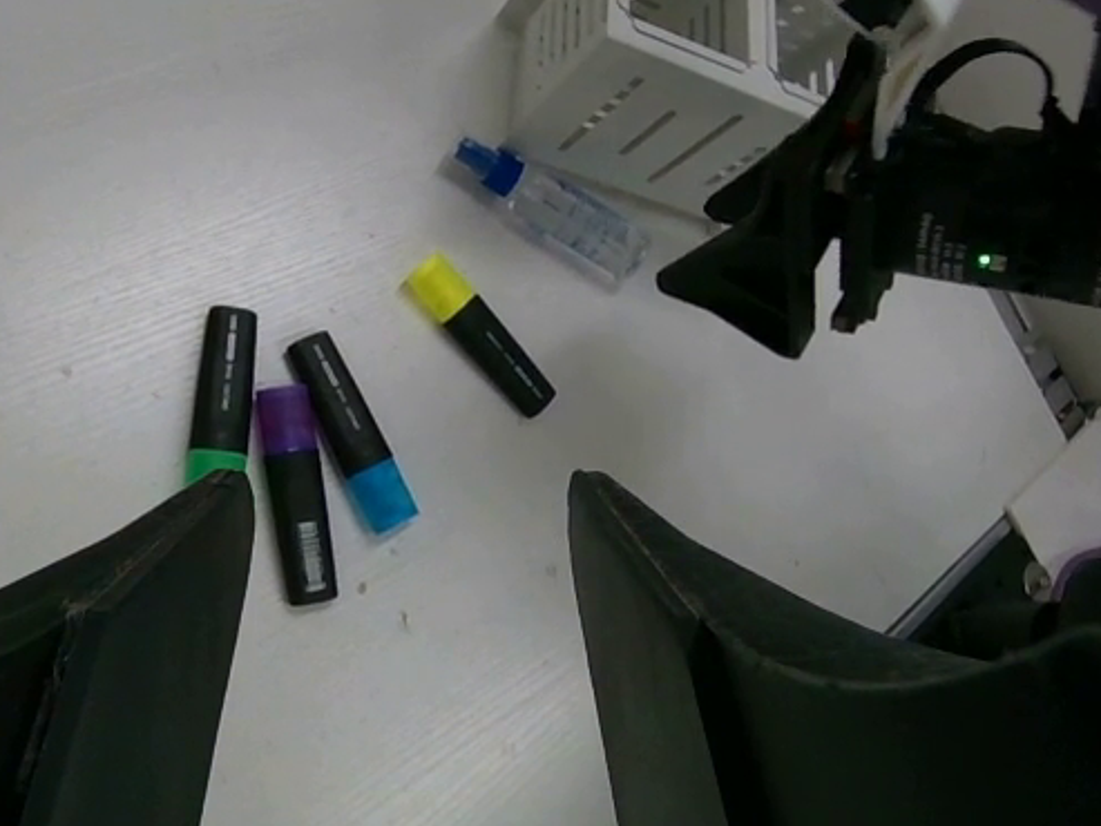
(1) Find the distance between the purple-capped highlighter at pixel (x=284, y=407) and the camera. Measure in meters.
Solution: Roughly 0.42 m from the viewpoint.
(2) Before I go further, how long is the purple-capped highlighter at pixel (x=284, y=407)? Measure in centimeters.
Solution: Looks like 10 cm.
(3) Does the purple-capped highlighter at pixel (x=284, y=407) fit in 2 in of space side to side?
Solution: yes
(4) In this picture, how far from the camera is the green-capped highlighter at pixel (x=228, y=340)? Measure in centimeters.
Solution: Depth: 42 cm.
